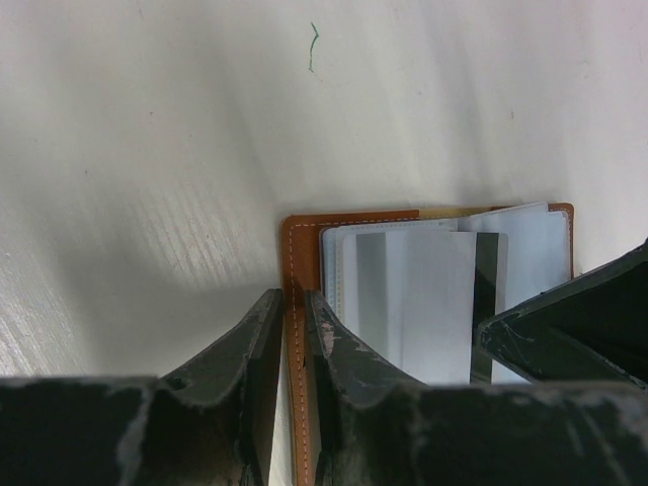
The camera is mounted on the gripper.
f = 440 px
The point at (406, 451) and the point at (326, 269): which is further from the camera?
the point at (326, 269)
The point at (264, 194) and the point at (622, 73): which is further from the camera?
the point at (622, 73)
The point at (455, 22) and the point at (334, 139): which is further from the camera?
the point at (455, 22)
